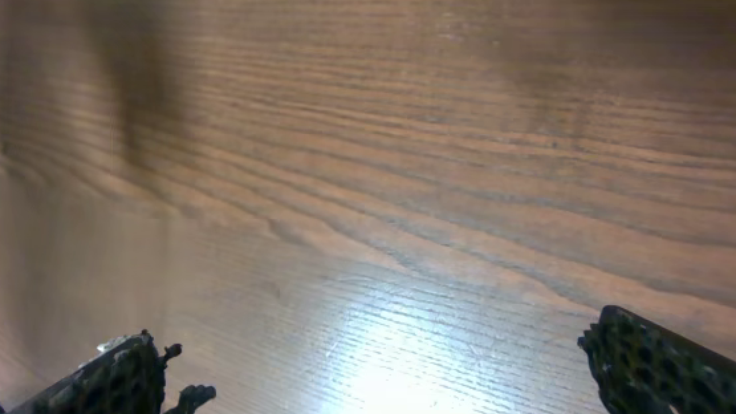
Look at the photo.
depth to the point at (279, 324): 0.294 m
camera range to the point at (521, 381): 0.239 m
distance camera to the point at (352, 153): 0.272 m
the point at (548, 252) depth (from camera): 0.232 m
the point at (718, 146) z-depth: 0.204 m
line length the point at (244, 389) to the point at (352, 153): 0.185 m
